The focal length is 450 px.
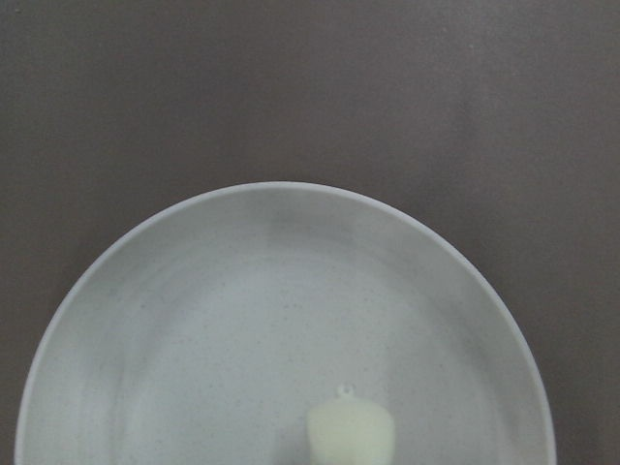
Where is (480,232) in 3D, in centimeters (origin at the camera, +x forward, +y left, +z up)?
(19.6, -7.4, -0.1)

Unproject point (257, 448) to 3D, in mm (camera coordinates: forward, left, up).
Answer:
(184, 22, -89)

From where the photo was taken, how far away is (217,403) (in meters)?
0.186

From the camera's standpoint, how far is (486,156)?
7.90 inches

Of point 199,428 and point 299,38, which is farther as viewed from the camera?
point 299,38

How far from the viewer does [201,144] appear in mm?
207

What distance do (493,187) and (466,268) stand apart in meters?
0.050

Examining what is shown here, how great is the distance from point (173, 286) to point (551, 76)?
193 millimetres

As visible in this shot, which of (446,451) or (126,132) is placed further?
(126,132)

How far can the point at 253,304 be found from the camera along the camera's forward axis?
19.1 cm

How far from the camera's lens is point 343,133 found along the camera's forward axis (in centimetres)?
20.5

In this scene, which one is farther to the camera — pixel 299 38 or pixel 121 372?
pixel 299 38

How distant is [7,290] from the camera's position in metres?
0.203

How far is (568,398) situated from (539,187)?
0.295 ft

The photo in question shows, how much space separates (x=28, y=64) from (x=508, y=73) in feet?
0.750

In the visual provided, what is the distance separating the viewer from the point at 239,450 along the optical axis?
184 mm

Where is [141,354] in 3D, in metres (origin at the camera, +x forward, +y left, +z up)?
(0.187, 0.071, -0.052)

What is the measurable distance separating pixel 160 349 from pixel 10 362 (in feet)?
0.234

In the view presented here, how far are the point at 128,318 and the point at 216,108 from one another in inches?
4.00

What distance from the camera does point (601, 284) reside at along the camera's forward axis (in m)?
0.191

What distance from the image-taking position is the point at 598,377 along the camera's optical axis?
0.610 ft
